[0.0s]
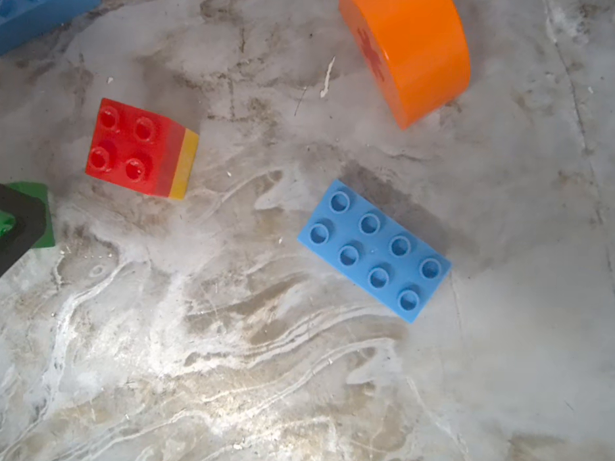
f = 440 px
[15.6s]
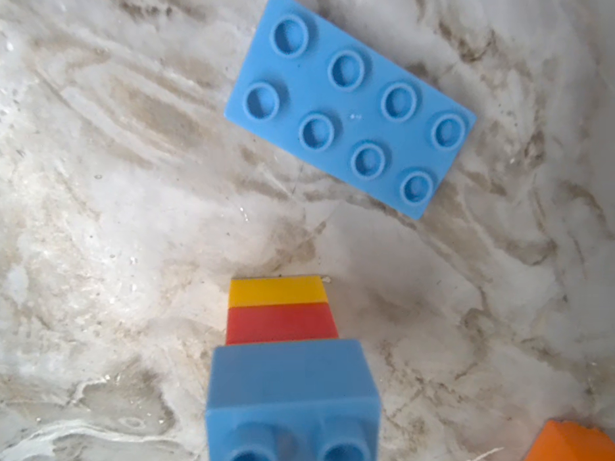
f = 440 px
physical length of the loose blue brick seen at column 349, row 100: 0.063 metres.
